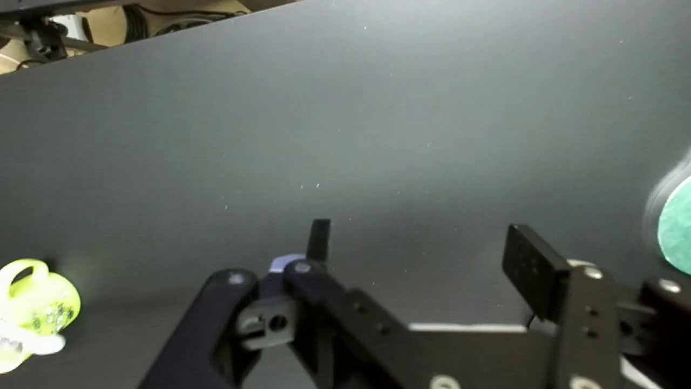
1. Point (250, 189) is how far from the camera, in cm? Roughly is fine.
about 50 centimetres
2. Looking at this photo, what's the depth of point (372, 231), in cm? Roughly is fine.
about 51 centimetres
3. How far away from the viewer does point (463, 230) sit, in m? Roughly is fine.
about 0.50 metres
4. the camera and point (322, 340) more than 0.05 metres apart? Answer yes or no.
yes
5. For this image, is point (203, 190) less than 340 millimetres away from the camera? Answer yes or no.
no
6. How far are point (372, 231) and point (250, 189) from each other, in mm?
about 163 millimetres
